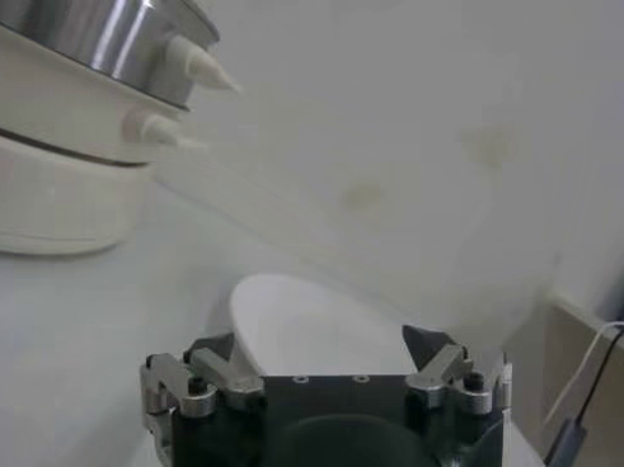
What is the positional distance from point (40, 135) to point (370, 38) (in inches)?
20.41

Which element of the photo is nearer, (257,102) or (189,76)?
(189,76)

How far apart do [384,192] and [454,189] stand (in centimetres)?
11.6

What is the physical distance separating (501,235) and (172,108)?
589 mm

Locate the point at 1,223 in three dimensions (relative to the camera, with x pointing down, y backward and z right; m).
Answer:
(-0.006, -0.273, -0.206)

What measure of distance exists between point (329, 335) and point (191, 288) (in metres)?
0.155

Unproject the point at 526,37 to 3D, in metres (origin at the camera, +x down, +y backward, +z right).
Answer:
(-0.302, -0.655, 0.331)

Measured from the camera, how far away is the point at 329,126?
0.666 meters

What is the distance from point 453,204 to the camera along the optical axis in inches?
27.66

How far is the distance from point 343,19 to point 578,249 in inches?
21.63

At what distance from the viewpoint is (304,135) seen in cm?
66.7

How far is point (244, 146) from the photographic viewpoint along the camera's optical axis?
665mm

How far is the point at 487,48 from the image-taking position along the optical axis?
2.150 ft

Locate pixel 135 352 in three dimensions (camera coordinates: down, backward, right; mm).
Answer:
(79, -276, -118)

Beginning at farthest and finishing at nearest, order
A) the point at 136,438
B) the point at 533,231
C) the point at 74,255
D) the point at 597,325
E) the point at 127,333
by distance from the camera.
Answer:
the point at 533,231, the point at 597,325, the point at 74,255, the point at 127,333, the point at 136,438

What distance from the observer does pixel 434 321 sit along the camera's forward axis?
74.5 centimetres

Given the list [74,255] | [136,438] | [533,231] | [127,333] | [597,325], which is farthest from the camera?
[533,231]

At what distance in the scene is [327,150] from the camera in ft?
2.209

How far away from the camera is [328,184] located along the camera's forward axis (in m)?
0.684

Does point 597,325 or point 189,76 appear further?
point 597,325

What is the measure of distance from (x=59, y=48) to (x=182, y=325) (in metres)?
0.209

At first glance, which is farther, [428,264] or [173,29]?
[428,264]

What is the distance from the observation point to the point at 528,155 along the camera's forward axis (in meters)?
0.693
